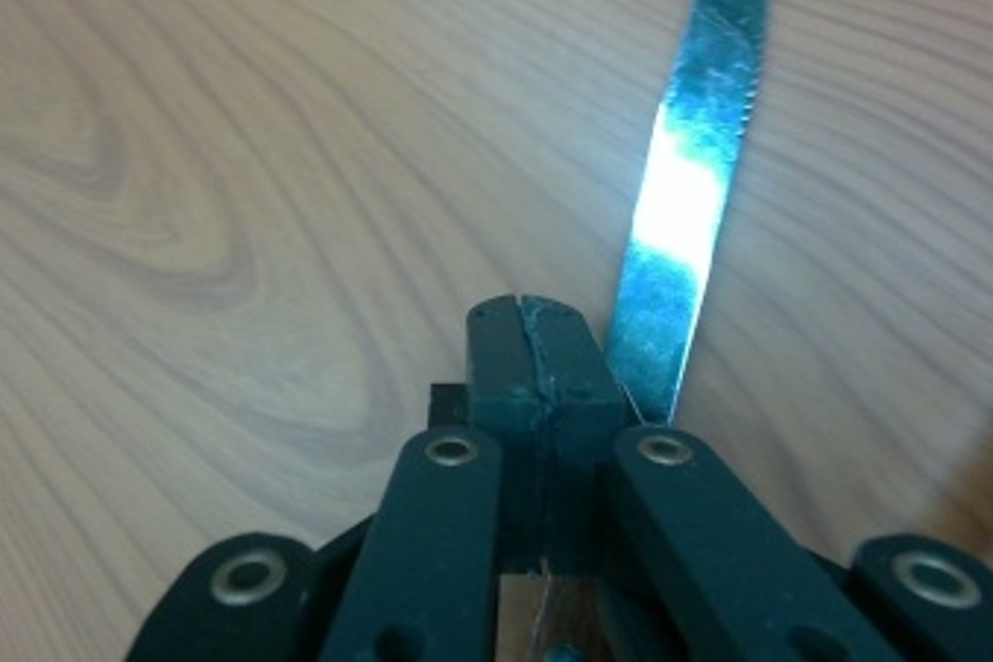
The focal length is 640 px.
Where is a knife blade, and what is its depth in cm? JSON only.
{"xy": [692, 180], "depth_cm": 11.6}
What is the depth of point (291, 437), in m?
0.122
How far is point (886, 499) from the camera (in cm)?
9.5
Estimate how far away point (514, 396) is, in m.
0.075
